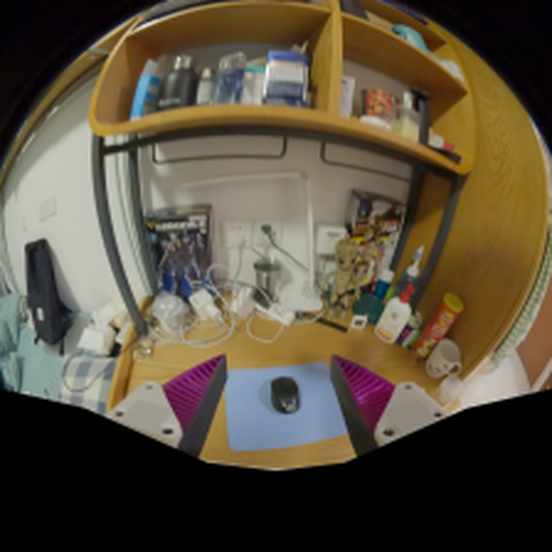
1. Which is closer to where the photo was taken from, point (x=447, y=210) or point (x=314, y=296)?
point (x=447, y=210)
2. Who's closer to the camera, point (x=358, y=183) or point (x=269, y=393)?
point (x=269, y=393)
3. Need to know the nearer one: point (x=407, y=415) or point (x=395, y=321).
point (x=407, y=415)
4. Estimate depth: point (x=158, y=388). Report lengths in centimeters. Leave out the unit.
9
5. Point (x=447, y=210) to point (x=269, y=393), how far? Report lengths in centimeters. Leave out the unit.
70
